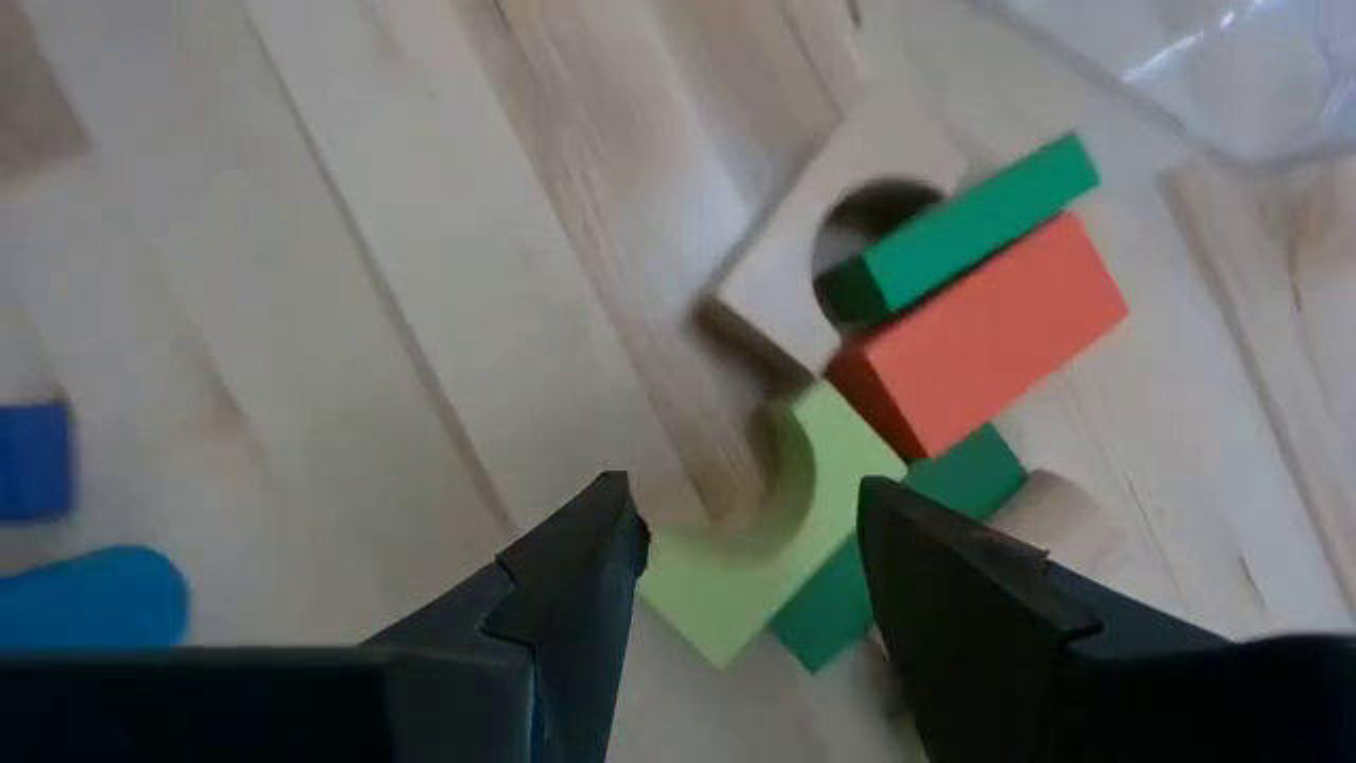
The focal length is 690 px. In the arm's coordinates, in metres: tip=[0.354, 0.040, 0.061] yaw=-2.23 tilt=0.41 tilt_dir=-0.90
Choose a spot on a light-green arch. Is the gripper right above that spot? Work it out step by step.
Light-green arch: pixel (755, 556)
Where the gripper would land: (705, 467)
Error right in the image ≈ 0.008 m
Error up in the image ≈ -0.018 m
Image right, in the arm's axes = (cos(yaw), sin(yaw)) = (cos(-2.23), sin(-2.23)) = (-0.612, -0.790)
Image up, in the arm's axes = (-sin(yaw), cos(yaw)) = (0.790, -0.612)
Move = error right × image right + error up × image up = 0.008 × (-0.612, -0.790) + (-0.018) × (0.790, -0.612) = (-0.019, 0.005) m
Target = tip + move = (0.354, 0.040) + (-0.019, 0.005) = (0.335, 0.045) m
Distance to move = √((-0.019)² + 0.005²) = 0.01965 m
Lined up (within 0.02 m)? 0.01965 < 0.02, so yes
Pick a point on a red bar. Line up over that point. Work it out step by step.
Red bar: pixel (975, 335)
Where the gripper would land: (705, 467)
Error right in the image ≈ 0.056 m
Error up in the image ≈ 0.031 m
Image right, in the arm's axes = (cos(yaw), sin(yaw)) = (cos(-2.23), sin(-2.23)) = (-0.612, -0.790)
Image up, in the arm's axes = (-sin(yaw), cos(yaw)) = (0.790, -0.612)
Move = error right × image right + error up × image up = 0.056 × (-0.612, -0.790) + 0.031 × (0.790, -0.612) = (-0.010, -0.063) m
Target = tip + move = (0.354, 0.040) + (-0.010, -0.063) = (0.344, -0.023) m
Distance to move = √((-0.010)² + (-0.063)²) = 0.064 m
Lined up before the move (within 0.02 m)? 0.064 ≥ 0.02, so no
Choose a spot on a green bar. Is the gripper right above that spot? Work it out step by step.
Green bar: pixel (965, 223)
Where the gripper would land: (705, 467)
Error right in the image ≈ 0.054 m
Error up in the image ≈ 0.056 m
Image right, in the arm's axes = (cos(yaw), sin(yaw)) = (cos(-2.23), sin(-2.23)) = (-0.612, -0.790)
Image up, in the arm's axes = (-sin(yaw), cos(yaw)) = (0.790, -0.612)
Move = error right × image right + error up × image up = 0.054 × (-0.612, -0.790) + 0.056 × (0.790, -0.612) = (0.011, -0.077) m
Target = tip + move = (0.354, 0.040) + (0.011, -0.077) = (0.365, -0.037) m
Distance to move = √(0.011² + (-0.077)²) = 0.078 m
Lined up (within 0.02 m)? 0.078 ≥ 0.02, so no
